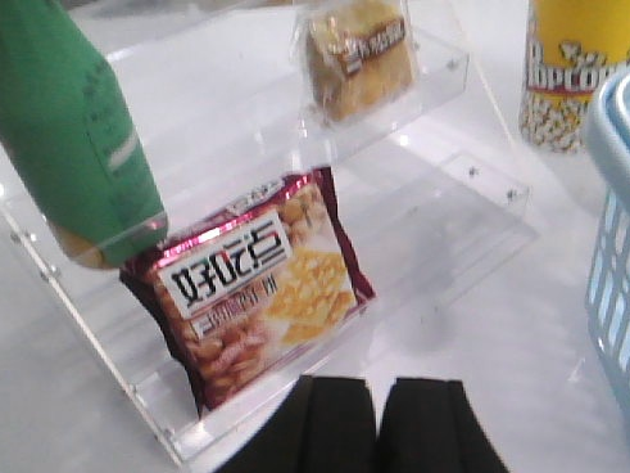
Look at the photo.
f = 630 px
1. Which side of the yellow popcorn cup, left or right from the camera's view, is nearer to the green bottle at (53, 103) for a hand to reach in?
left
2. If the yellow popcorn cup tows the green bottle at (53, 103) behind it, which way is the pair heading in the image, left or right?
right
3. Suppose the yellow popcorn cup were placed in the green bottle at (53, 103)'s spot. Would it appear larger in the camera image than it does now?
yes
